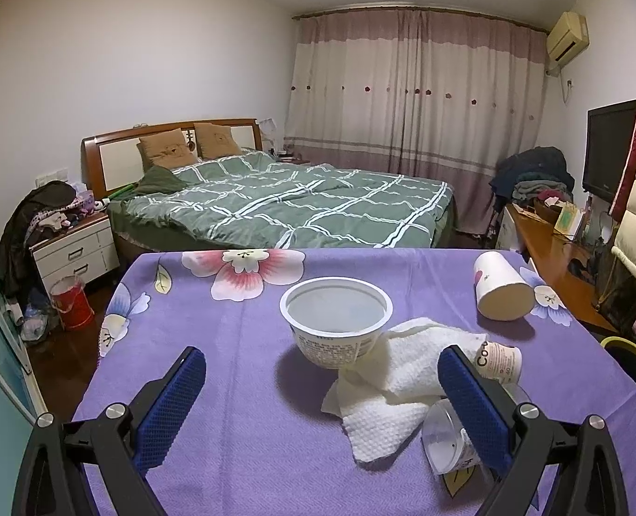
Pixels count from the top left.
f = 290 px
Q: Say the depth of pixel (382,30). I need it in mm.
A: Maybe 2407 millimetres.
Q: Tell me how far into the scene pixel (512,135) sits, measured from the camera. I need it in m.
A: Maybe 2.28 metres.
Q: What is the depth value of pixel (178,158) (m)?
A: Depth: 1.92 metres.
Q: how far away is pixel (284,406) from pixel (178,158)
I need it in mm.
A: Roughly 2195 millimetres in a straight line.
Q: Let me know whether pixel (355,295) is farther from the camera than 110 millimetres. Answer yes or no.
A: Yes.
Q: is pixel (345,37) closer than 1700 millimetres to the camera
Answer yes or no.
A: No.
